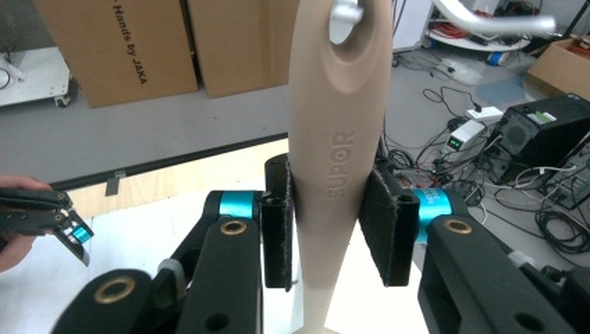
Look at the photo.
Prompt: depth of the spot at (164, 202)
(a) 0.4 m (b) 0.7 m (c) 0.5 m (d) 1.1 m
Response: c

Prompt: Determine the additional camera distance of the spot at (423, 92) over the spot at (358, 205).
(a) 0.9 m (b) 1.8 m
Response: b

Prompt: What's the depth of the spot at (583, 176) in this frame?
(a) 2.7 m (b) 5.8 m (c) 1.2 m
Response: c

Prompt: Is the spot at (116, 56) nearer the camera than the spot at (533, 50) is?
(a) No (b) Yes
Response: b

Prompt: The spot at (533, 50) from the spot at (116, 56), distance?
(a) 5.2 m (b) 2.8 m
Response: b

